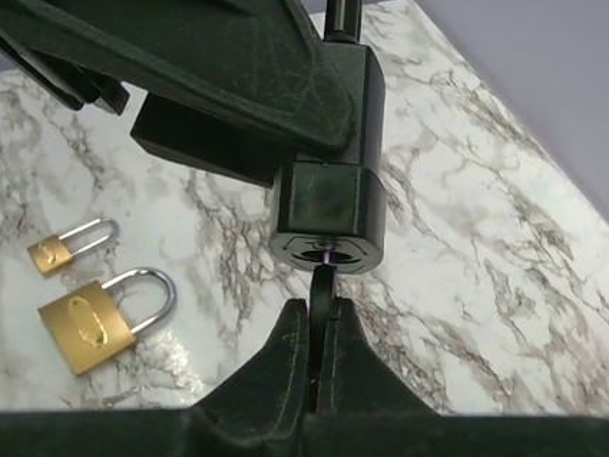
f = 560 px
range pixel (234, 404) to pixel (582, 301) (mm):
548
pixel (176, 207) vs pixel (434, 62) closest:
pixel (176, 207)
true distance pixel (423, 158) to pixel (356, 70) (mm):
510
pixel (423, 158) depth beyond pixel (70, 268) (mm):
128
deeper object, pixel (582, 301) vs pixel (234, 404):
pixel (582, 301)
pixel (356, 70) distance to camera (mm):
130
